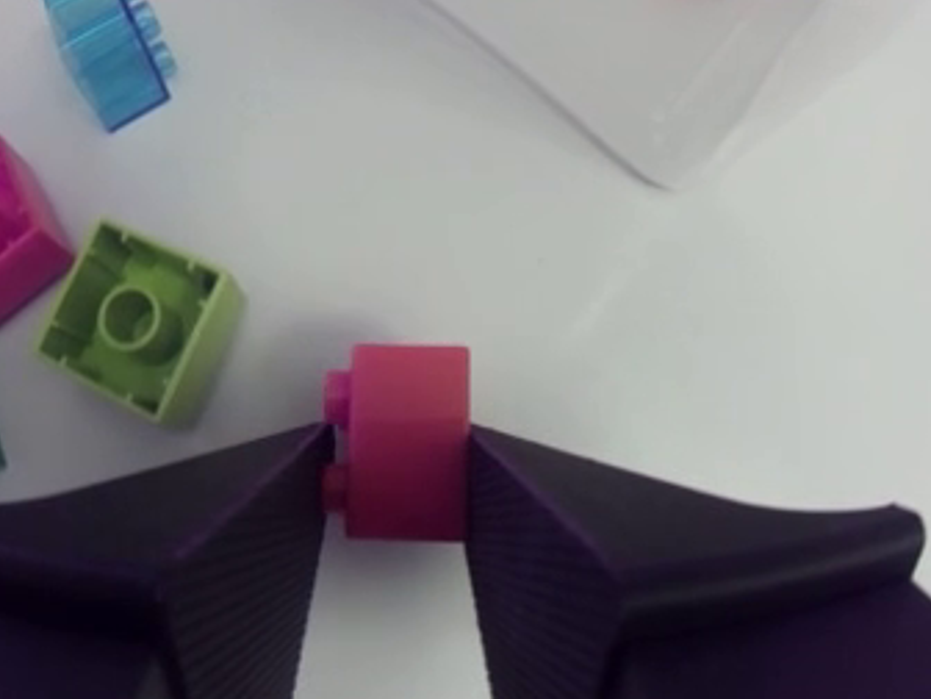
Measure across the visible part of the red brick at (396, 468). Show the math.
Real size ≈ 3.2 cm
Endpoints: (396, 345), (396, 539)
Size in pixels = 539 - 345 = 194 px
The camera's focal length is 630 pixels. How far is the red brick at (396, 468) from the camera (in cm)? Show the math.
Distance = focal length × real size / size in pixels = 630 × 3.2 / 194 = 10.4 cm
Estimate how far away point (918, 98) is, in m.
0.168
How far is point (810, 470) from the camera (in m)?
0.126
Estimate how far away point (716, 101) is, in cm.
15.9
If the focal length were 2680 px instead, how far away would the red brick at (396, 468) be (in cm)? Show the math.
Distance = focal length × real size / size in pixels = 2680 × 3.2 / 194 = 44.2 cm
